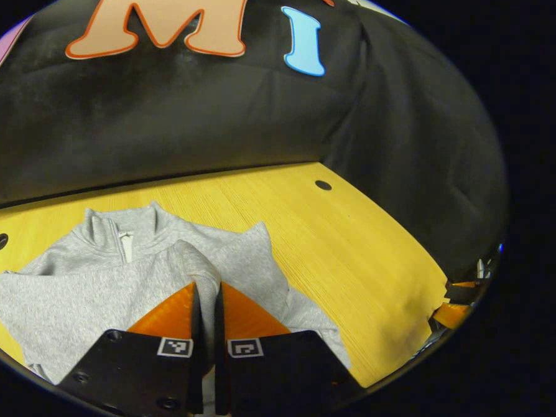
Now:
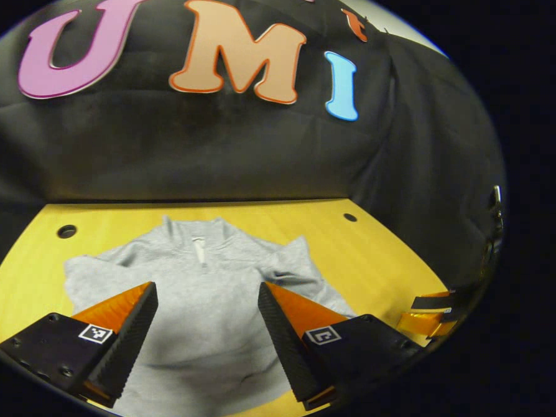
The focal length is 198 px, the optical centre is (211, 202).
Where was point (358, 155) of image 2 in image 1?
[329, 114]
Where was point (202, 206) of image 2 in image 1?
[137, 189]
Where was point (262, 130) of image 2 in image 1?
[197, 86]
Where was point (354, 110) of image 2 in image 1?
[321, 65]
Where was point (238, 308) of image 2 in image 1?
hidden
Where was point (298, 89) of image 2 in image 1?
[247, 41]
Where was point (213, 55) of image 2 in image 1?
[124, 13]
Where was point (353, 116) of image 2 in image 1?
[319, 71]
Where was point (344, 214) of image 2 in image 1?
[316, 181]
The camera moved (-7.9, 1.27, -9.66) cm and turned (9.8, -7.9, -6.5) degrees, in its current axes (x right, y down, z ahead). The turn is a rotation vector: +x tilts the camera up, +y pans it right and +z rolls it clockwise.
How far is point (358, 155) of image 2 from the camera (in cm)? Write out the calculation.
Match in image 1: (329, 114)
Lens distortion: too large to triangulate
Depth ≈ 54.0 cm
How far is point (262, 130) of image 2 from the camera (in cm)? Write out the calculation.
Match in image 1: (197, 86)
Lens distortion: too large to triangulate
Depth ≈ 44.7 cm
